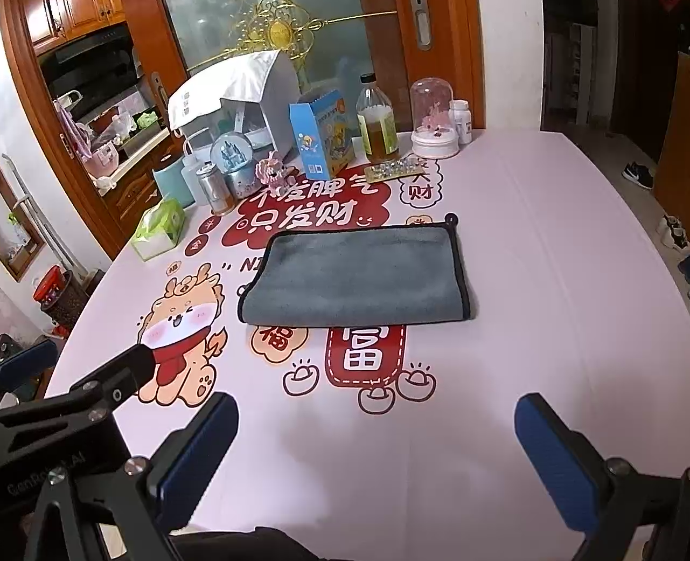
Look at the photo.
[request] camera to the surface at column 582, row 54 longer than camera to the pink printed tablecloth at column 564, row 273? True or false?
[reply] true
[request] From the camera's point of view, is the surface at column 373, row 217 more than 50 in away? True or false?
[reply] false
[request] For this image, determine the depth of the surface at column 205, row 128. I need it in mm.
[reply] 657 mm
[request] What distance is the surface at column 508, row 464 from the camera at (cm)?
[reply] 25.0 cm
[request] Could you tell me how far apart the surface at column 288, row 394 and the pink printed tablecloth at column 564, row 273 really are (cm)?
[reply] 39.5 cm
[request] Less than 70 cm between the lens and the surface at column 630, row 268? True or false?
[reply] true
